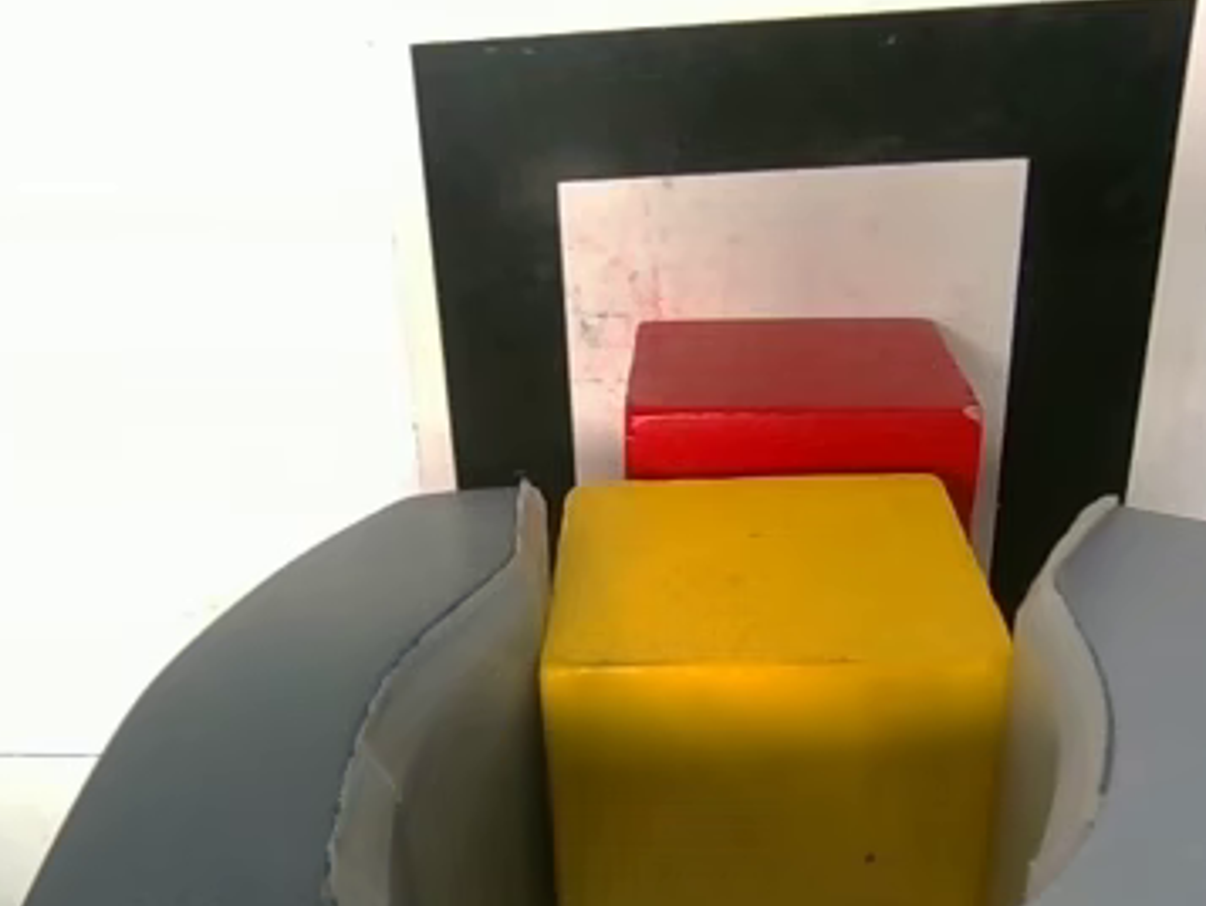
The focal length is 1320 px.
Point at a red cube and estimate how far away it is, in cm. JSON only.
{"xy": [738, 393], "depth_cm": 15.4}
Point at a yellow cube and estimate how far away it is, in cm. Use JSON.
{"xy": [775, 664], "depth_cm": 10.7}
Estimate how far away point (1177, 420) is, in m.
0.183
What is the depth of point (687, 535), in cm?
12.8
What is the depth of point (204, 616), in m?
0.215
